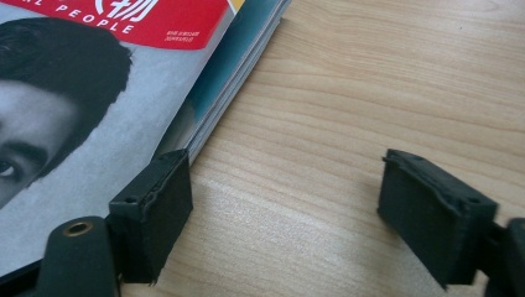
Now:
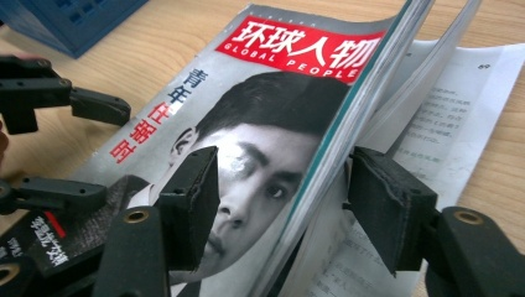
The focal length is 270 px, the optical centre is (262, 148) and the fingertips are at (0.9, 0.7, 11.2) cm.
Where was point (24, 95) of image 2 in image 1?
out of view
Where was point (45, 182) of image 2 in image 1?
out of view
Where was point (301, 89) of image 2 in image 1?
[66, 39]
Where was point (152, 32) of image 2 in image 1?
out of view
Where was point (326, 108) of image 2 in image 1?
[92, 64]
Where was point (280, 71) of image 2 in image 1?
[45, 17]
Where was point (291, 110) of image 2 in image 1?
[47, 64]
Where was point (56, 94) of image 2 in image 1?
out of view
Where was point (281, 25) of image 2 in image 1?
out of view
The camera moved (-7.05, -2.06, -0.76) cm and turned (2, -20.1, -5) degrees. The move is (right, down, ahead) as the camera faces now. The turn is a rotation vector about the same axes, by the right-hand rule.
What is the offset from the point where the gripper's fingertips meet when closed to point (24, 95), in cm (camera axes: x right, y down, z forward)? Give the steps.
Match in image 1: out of view, so can't triangulate
Estimated depth: about 17.6 cm
Right of the camera: about -15.7 cm
Down from the camera: about -3.4 cm
From the fingertips = (right, down, depth) - fingertips = (-15.7, -3.4, 17.6) - (0.9, 0.7, 11.2) = (-16.6, -4.1, 6.4) cm
Between the fingers? no
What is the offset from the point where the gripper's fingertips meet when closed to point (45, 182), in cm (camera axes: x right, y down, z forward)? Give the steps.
Match in image 1: out of view, so can't triangulate
Estimated depth: about 15.4 cm
Right of the camera = (x - centre x) * depth / focal length = (45 - 262) * 15.4 / 270 = -12.4 cm
Down from the camera = (y - centre y) * depth / focal length = (182 - 148) * 15.4 / 270 = 1.9 cm
From the fingertips = (right, down, depth) - fingertips = (-12.4, 1.9, 15.4) - (0.9, 0.7, 11.2) = (-13.3, 1.2, 4.2) cm
Between the fingers? no
